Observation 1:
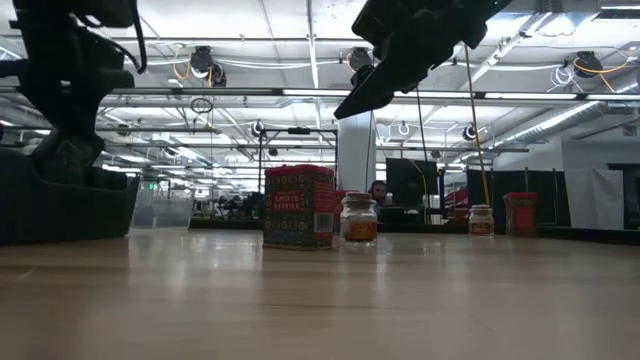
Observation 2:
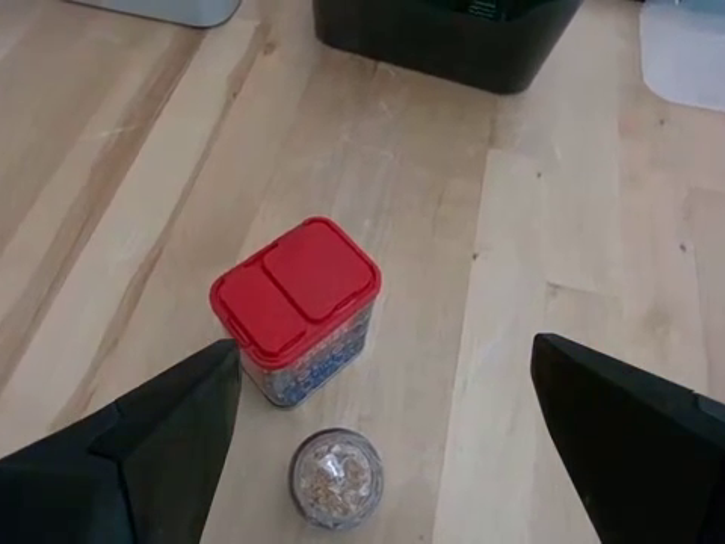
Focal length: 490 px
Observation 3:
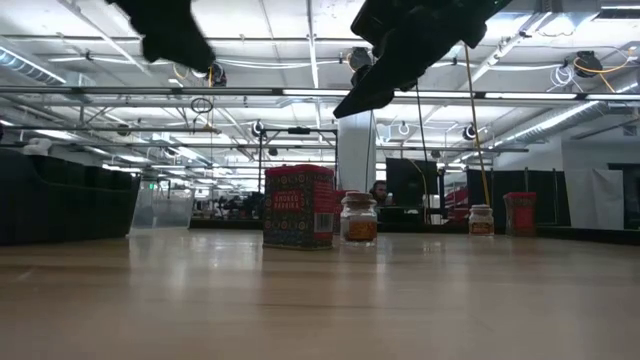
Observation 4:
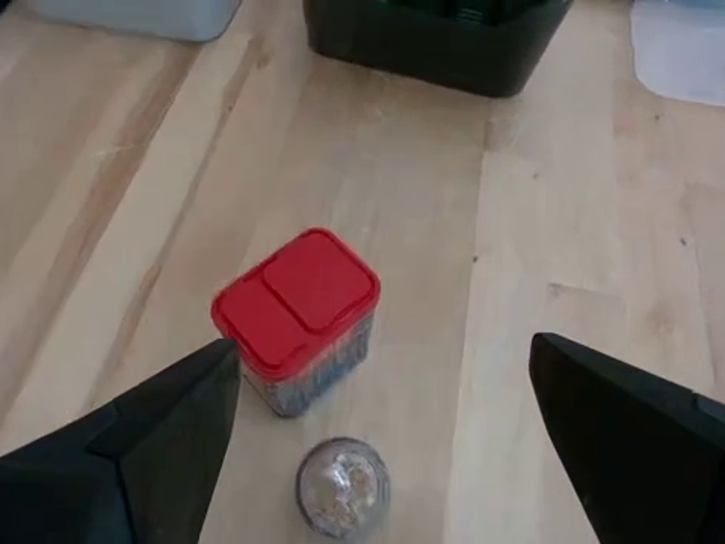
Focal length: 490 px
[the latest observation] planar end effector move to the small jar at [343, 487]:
Left by 0.7 cm; down by 9.0 cm
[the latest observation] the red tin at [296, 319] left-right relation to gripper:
Left
